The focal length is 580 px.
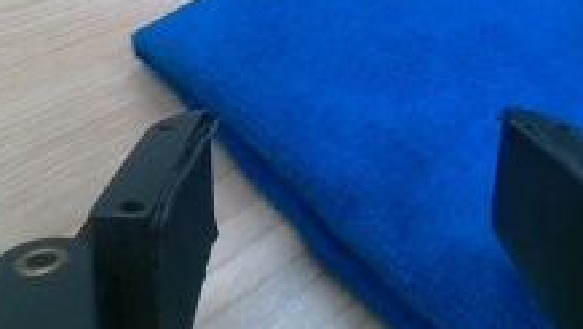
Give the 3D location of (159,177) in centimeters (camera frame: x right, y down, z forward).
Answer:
(-1.8, 0.2, 7.9)

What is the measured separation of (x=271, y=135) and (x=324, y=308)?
42 millimetres

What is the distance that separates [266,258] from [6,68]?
0.315ft

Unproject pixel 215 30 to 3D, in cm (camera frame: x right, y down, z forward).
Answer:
(-2.1, -3.7, 15.8)

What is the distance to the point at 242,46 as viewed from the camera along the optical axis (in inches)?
6.11

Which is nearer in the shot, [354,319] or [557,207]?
[557,207]

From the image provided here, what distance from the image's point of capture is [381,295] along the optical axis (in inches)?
5.19

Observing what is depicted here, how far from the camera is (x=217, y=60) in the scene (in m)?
0.15

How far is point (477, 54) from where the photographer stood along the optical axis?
160mm

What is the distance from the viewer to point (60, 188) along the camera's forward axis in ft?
0.48

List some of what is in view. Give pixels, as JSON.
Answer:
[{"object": "blue cloth", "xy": [514, 97]}]

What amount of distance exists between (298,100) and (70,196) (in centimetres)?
6.2

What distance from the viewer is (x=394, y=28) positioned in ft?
0.54

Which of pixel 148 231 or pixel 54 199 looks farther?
pixel 54 199

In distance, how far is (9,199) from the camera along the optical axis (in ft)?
0.48

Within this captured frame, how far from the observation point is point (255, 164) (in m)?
0.15

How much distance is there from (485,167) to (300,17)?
6.7 centimetres

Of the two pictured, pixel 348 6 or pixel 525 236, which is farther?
pixel 348 6
